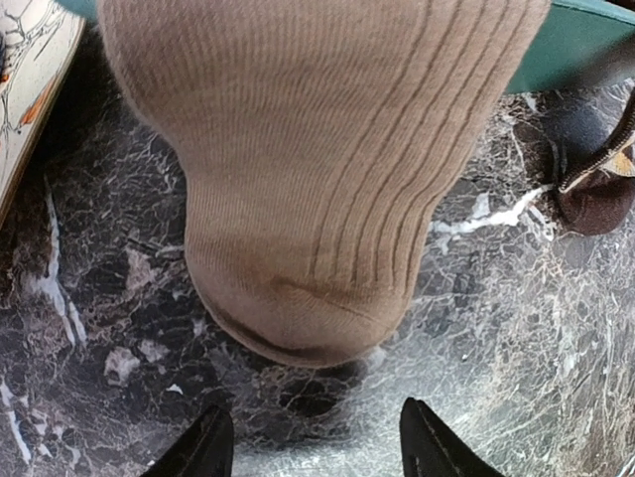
(1) Gripper needs to face the pale patterned plate seen at (43, 52). What's the shift across and up/down?
(1) 12.0 cm left, then 12.1 cm up
(2) 12.0 cm left, then 12.1 cm down
(3) 12.0 cm right, then 12.1 cm up
(4) 12.0 cm right, then 12.1 cm down
Solution: 1
(2) How far from the tips of my gripper is the ribbed tan sock seen at (320, 121)?
(1) 8.2 cm
(2) 5.0 cm
Solution: 1
(3) Give me the depth of the pale patterned plate seen at (43, 52).
(1) 10.2 cm
(2) 32.4 cm
(3) 18.1 cm
(4) 5.7 cm
Solution: 1
